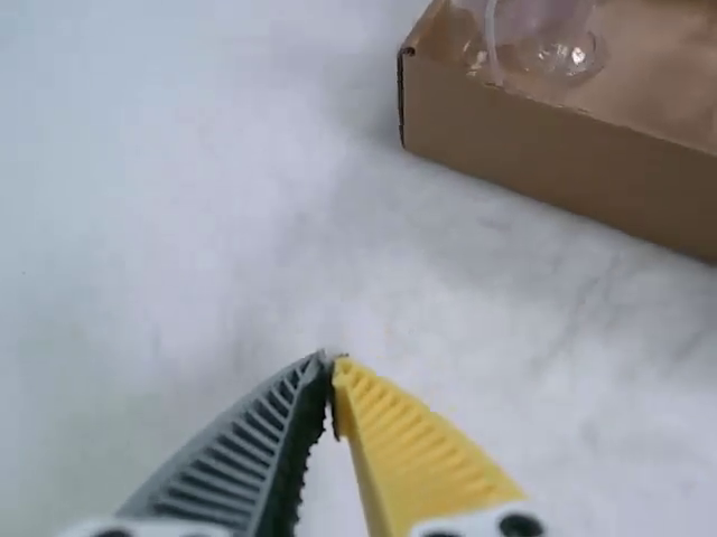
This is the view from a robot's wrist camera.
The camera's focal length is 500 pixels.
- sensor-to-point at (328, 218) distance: 23.7 cm.
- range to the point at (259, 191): 24.7 cm.
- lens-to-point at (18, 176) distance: 26.8 cm.
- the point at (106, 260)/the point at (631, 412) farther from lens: The point at (106, 260).
